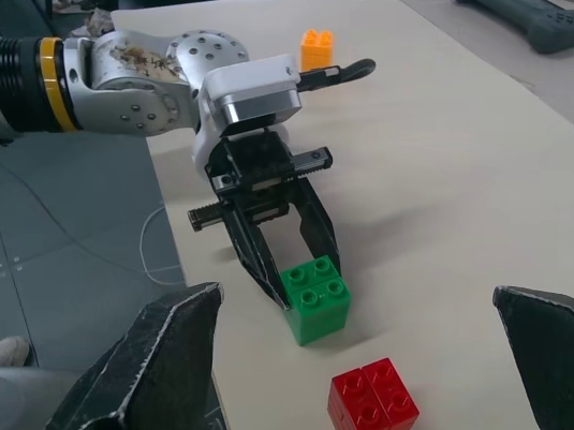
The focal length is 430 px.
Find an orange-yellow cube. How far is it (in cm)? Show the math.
Position in the image: (317, 44)
Opposite edges: (302, 50), (332, 50)
Apparent size = 332 − 302 = 30 px
True size ≈ 3.0 cm
Depth = focal length × true size ÷ apparent size = 430 × 3.0 ÷ 30 = 43.0 cm
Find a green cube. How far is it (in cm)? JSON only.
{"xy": [319, 296], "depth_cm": 23.0}
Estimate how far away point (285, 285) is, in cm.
23.3
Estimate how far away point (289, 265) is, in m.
0.287
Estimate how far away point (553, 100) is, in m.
0.447
